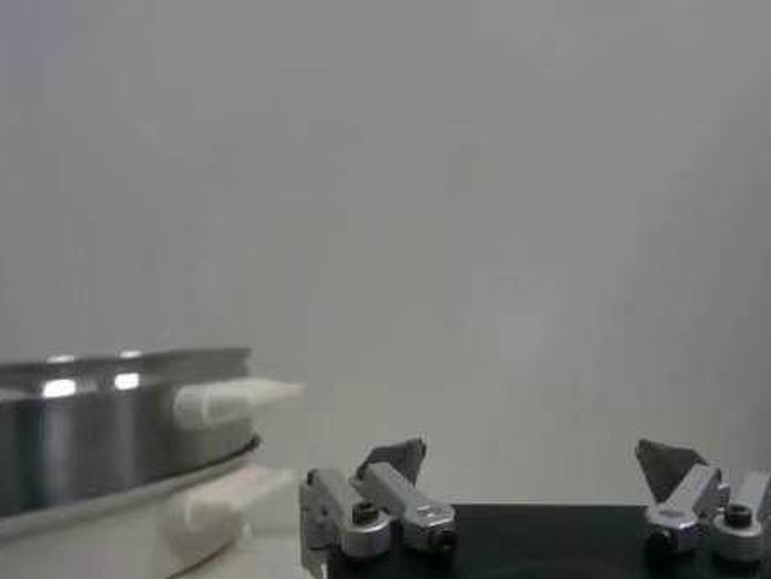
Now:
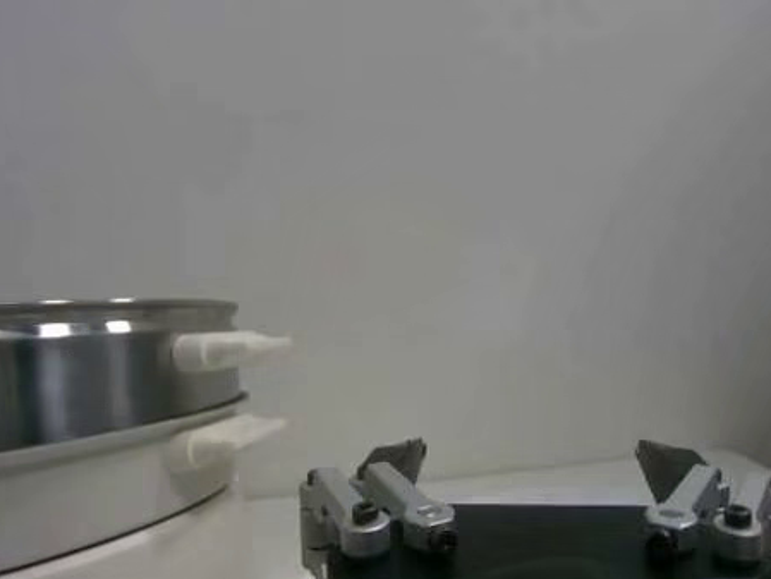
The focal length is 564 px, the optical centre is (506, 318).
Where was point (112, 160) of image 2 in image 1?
[155, 197]
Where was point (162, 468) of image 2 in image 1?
[160, 530]
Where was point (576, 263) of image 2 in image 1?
[614, 299]
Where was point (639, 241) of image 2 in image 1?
[683, 275]
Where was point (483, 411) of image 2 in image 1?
[515, 453]
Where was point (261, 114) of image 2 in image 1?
[297, 149]
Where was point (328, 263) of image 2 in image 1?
[360, 298]
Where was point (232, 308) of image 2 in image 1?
[244, 351]
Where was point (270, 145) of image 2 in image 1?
[305, 180]
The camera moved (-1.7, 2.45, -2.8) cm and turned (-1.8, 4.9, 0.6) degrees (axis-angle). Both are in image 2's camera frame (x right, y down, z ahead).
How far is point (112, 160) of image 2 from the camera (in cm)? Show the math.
Same point in image 1: (155, 197)
Lens distortion: small
Without the rotation = (155, 197) rotated by (1.8, -4.9, -0.6) degrees = (80, 175)
Disparity in x = 80 − 112 = -32 px
Pixels from centre = 80 − 506 = -426 px
Depth = (focal length × move right − pixels from centre × move ahead) / disparity = (564 × (-1.7) − (-426) × (-2.8)) / (-32) = (-958.8 − 1192.8) / (-32) = -2151.6 / (-32) = 67.2 cm
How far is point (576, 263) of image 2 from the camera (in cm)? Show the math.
Same point in image 1: (614, 299)
Lens distortion: small
Without the rotation = (614, 299) rotated by (1.8, -4.9, -0.6) degrees = (565, 281)
Disparity in y = 281 − 263 = 18 px
Pixels from centre = 281 − 318 = -37 px
Depth = (focal length × move down − pixels from centre × move ahead) / disparity = (564 × 2.45 − (-37) × (-2.8)) / 18 = (1381.8 − 103.6) / 18 = 1278.2 / 18 = 71.0 cm
